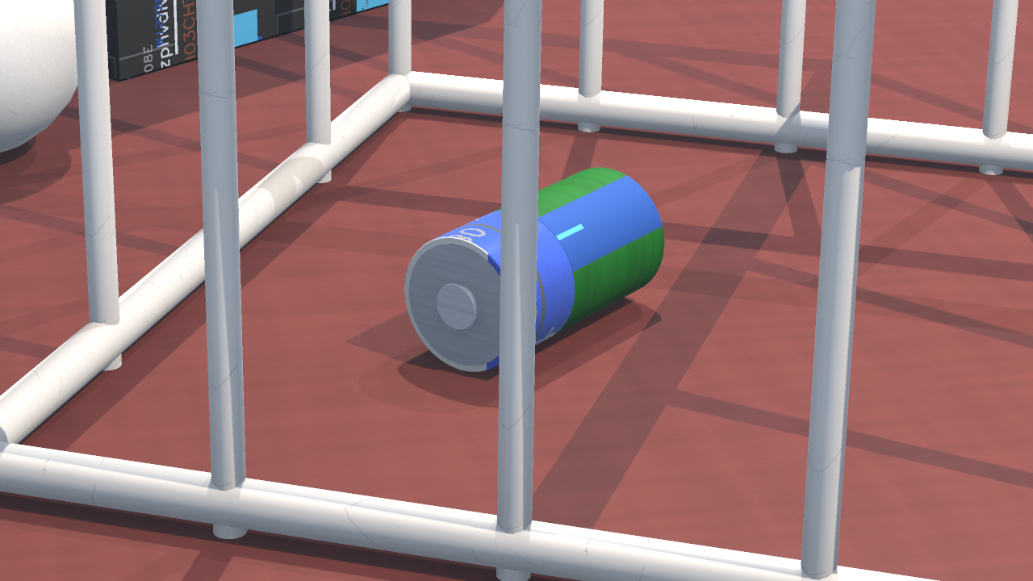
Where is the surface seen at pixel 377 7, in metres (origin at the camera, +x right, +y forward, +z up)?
(-0.038, 0.704, 0.078)

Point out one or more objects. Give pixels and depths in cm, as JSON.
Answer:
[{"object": "battery", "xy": [575, 266], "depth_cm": 47.3}]

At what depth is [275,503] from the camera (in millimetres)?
402

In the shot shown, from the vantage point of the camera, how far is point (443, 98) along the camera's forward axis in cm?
61.1

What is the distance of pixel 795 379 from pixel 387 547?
10.4cm

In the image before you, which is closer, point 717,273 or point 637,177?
point 717,273

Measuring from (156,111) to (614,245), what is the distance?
171mm

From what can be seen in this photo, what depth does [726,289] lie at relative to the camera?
512 mm

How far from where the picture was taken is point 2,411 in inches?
16.91

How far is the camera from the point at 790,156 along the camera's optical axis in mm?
590

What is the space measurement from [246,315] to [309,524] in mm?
102

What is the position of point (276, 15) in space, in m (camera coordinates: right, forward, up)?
(-0.063, 0.673, 0.072)

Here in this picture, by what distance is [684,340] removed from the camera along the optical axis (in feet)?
1.597

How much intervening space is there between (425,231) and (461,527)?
0.155 m

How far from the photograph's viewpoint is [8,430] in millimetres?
427

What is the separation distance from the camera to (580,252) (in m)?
0.475

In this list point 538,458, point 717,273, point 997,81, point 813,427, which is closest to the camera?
point 813,427

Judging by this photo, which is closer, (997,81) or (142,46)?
(997,81)
